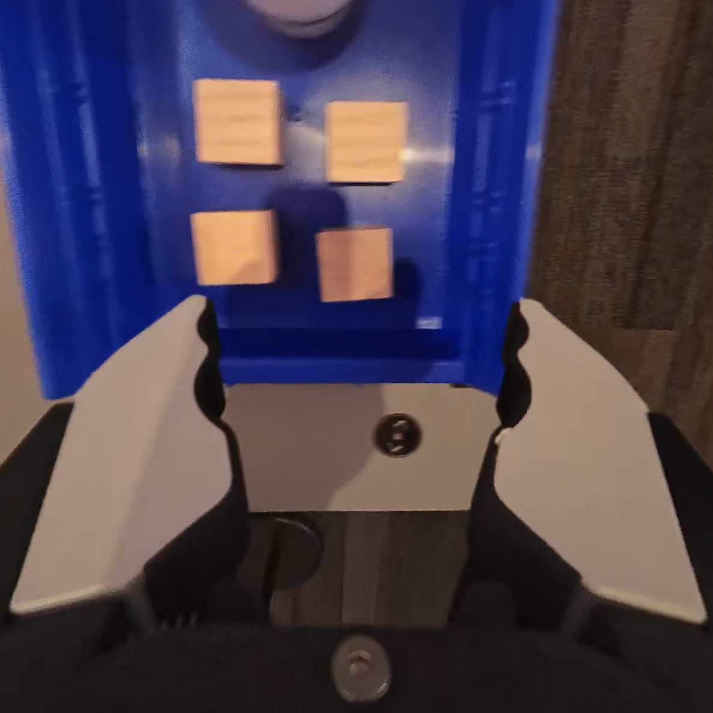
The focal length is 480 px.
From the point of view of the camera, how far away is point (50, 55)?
8.03 inches

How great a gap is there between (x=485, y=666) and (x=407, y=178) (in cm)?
27.7

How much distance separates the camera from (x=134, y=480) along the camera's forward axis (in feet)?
0.245

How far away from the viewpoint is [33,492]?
7.3 cm

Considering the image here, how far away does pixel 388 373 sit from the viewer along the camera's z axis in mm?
279

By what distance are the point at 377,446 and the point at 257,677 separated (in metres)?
0.304

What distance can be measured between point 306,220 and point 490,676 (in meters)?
0.276

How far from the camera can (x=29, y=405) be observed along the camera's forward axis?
0.335 meters

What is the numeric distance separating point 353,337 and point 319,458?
3.98 inches

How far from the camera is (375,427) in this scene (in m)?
0.347

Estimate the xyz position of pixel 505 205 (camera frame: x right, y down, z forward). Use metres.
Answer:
(0.067, -0.069, 0.215)

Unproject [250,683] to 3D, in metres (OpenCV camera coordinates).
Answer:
(-0.010, 0.032, 0.049)

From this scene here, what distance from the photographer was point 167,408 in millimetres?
87

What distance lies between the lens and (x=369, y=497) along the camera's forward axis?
366 mm

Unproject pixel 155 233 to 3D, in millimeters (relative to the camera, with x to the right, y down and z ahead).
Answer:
(-123, -76, 295)

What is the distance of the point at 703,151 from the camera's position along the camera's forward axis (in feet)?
3.201
